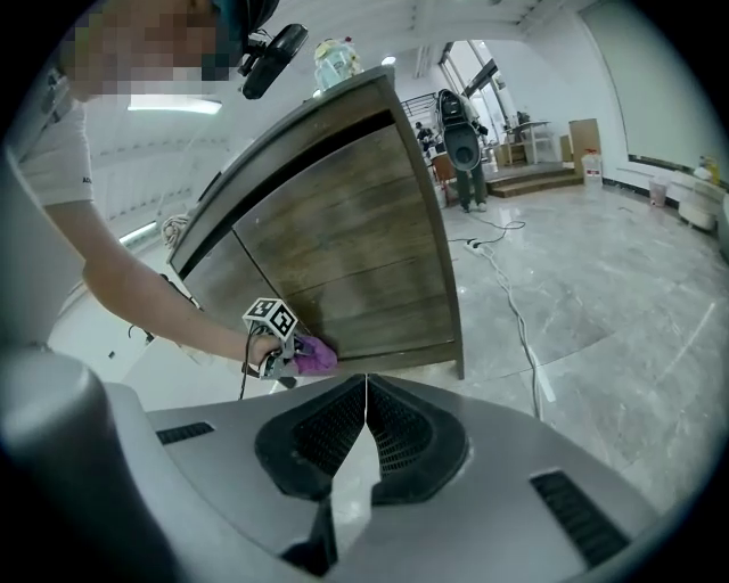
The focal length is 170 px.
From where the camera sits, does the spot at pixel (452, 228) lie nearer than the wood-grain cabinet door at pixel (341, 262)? nope
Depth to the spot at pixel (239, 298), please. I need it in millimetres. 421 mm
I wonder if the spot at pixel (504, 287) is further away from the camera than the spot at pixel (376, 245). yep
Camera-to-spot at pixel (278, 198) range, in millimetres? 263 mm
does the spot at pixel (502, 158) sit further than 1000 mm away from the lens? yep
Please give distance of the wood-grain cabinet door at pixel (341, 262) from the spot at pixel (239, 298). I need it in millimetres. 330 mm
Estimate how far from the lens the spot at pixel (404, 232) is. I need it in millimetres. 269 mm
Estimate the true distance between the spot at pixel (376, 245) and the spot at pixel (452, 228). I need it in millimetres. 1598 mm
